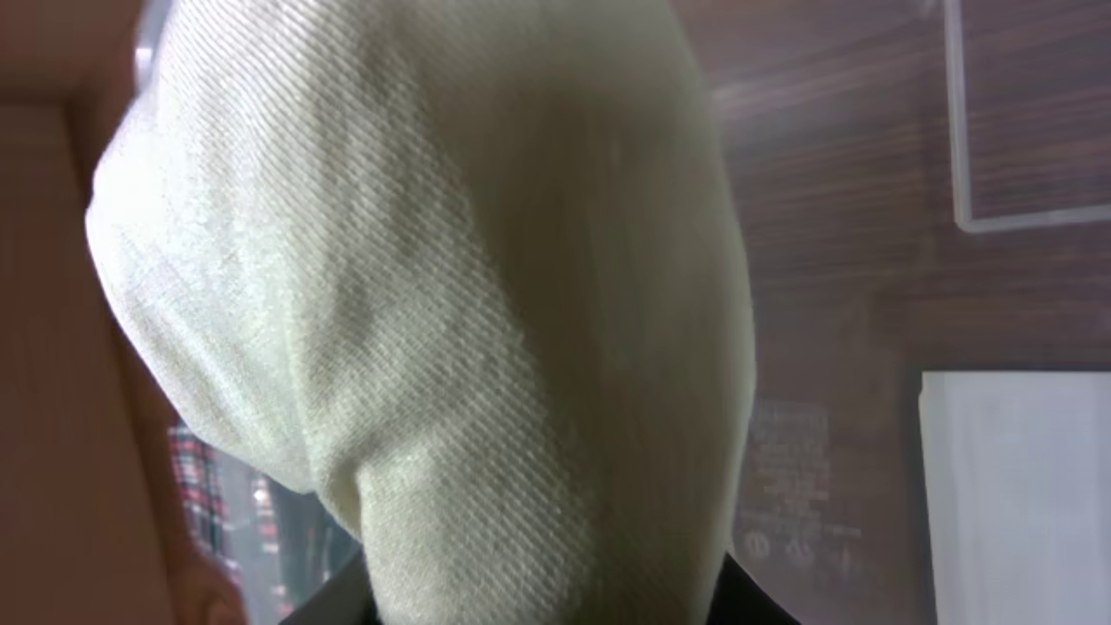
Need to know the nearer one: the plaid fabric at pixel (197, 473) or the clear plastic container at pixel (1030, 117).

The clear plastic container

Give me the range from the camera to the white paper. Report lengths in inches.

6.3 inches

